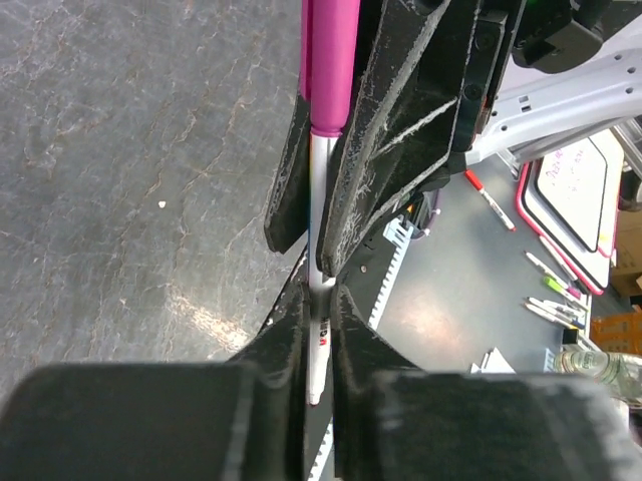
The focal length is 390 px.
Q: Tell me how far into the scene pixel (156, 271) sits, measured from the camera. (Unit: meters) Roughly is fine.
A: 0.36 meters.
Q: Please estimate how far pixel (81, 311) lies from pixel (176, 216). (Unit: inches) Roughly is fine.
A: 5 inches.
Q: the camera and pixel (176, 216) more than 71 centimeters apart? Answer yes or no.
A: No.
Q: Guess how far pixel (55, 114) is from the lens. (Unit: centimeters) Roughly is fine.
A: 35 centimeters.
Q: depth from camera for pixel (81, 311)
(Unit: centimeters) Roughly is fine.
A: 32 centimeters.
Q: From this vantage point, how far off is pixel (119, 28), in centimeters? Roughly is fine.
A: 40 centimeters.
